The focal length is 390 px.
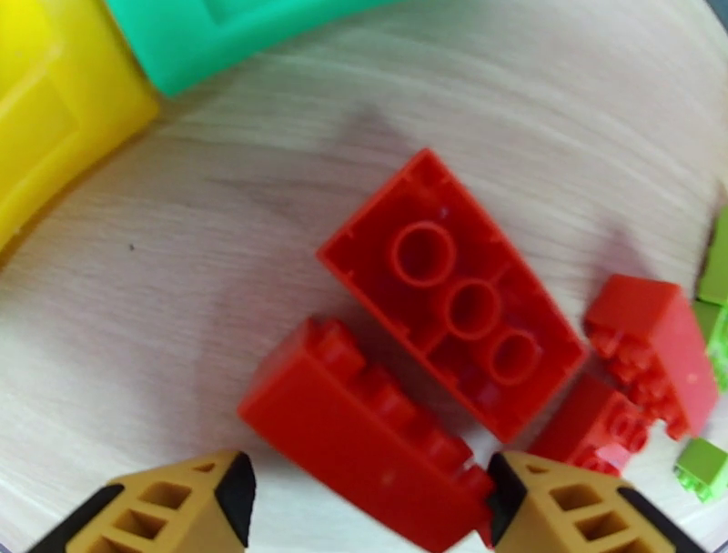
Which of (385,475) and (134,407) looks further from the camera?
(134,407)

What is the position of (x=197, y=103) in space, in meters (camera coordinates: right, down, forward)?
(-0.046, -0.049, 0.088)

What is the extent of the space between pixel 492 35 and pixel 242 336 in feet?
0.38

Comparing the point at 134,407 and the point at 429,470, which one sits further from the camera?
the point at 134,407

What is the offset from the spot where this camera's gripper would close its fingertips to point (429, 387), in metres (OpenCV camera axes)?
(0.015, -0.019, 0.013)

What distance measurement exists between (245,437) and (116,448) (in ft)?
0.16

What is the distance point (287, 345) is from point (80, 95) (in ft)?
0.23

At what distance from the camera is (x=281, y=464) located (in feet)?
0.33

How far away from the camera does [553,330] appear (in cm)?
8.3

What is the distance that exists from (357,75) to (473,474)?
0.10 metres

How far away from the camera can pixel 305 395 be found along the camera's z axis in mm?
68

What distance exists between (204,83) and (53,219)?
0.06m

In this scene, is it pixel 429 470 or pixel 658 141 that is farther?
pixel 658 141

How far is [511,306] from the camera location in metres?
0.09

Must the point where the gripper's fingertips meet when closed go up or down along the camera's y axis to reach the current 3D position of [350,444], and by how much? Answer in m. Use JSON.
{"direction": "up", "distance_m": 0.017}

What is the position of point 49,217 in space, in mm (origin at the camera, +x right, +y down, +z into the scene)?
(-100, -20, 85)

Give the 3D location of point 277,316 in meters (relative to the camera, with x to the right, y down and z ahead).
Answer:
(-0.023, 0.009, 0.096)

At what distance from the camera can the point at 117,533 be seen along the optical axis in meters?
0.04

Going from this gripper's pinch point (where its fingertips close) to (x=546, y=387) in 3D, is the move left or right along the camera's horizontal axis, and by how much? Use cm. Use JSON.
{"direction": "right", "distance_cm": 4.1}

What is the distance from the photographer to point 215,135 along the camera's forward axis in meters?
0.09

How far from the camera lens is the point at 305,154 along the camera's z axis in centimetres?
9.3

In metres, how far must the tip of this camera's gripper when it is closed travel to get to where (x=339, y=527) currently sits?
0.04

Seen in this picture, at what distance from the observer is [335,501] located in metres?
0.10

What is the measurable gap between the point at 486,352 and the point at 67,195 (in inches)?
4.90

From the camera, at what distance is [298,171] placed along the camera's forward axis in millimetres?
93
